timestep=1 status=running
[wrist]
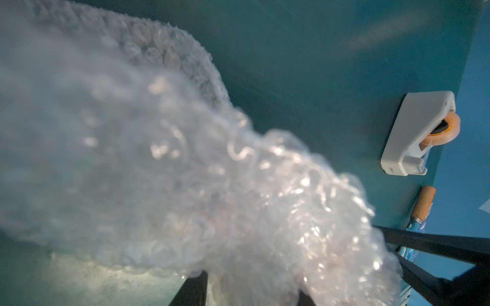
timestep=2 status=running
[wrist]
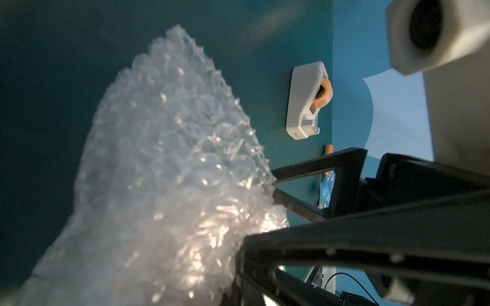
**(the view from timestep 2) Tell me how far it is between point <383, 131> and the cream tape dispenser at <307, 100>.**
Roughly 366 millimetres.

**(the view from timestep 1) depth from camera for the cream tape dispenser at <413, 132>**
It's roughly 235 millimetres from the lens.

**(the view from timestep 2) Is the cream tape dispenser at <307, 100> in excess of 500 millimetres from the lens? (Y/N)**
N

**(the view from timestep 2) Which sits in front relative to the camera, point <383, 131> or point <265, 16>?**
Point <265, 16>, by the look of it.

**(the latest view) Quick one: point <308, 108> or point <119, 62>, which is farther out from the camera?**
Point <308, 108> is the farther one.

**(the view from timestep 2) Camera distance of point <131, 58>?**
It's about 113 millimetres away.

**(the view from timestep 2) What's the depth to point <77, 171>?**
The camera is 96 millimetres from point <77, 171>.

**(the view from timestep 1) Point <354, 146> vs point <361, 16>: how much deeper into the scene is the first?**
37 millimetres.

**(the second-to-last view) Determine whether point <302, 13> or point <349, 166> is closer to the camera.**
Point <302, 13>, I think.

